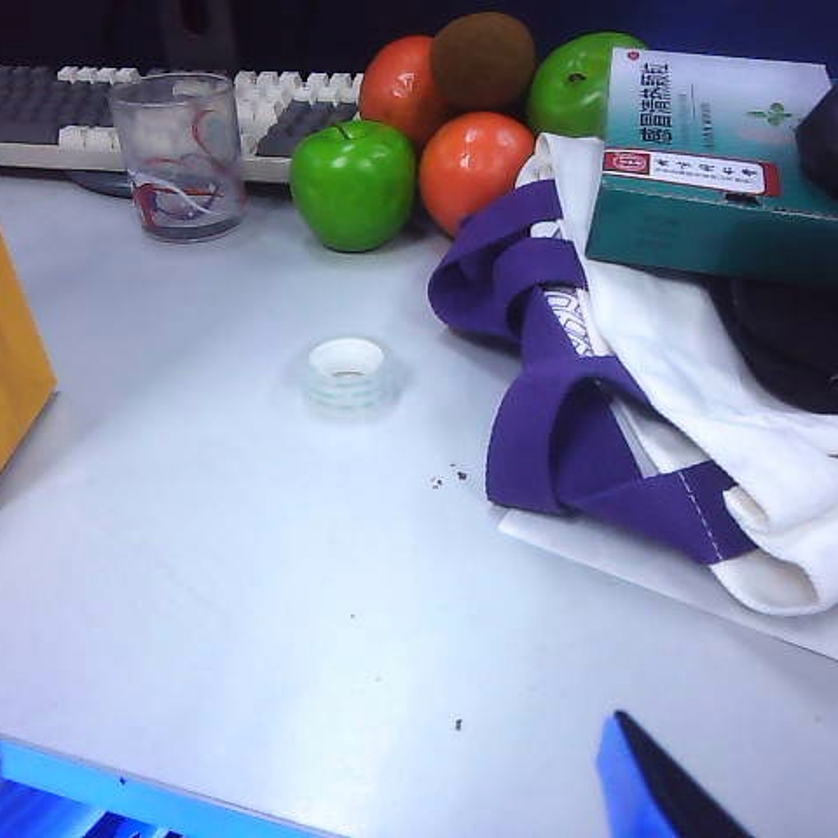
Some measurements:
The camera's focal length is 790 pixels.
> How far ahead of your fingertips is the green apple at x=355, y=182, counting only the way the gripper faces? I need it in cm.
41.2 cm
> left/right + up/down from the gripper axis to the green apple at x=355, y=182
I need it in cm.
left 1.1 cm, then down 4.6 cm
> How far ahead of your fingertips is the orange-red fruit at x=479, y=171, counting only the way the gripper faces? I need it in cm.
41.0 cm
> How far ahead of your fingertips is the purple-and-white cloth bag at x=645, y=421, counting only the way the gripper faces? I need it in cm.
18.3 cm
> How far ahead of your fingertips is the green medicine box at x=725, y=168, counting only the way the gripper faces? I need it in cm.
27.6 cm
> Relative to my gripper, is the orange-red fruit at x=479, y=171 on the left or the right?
right
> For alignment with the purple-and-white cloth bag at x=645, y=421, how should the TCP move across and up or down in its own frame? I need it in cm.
right 10.2 cm, then down 7.0 cm
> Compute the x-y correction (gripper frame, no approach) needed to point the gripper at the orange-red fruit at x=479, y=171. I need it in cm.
right 6.1 cm, then down 3.9 cm
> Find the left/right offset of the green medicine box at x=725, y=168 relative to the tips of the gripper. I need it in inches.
right 5.8 in
